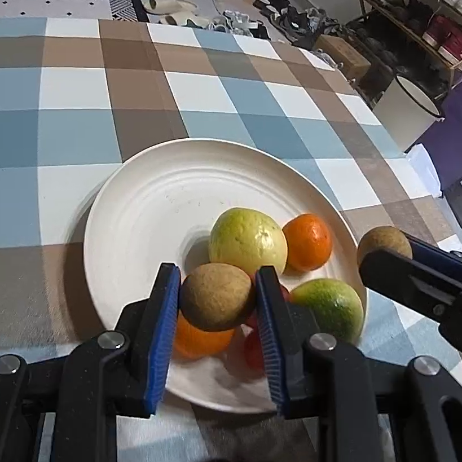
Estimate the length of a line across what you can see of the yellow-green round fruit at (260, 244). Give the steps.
Actual size ≈ 4.8 cm
Edge pixels: (212, 228), (287, 254)
Apparent size = sqrt((287 - 212)^2 + (254 - 228)^2) = 79 px
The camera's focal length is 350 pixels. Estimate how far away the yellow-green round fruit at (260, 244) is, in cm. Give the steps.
Distance = focal length * actual size / apparent size = 350 * 4.8 / 79 = 21.3 cm
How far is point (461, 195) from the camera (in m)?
1.248
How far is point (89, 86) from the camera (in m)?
0.303
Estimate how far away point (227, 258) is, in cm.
19.6
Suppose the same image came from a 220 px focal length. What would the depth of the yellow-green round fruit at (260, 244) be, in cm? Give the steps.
Distance = focal length * actual size / apparent size = 220 * 4.8 / 79 = 13.4 cm
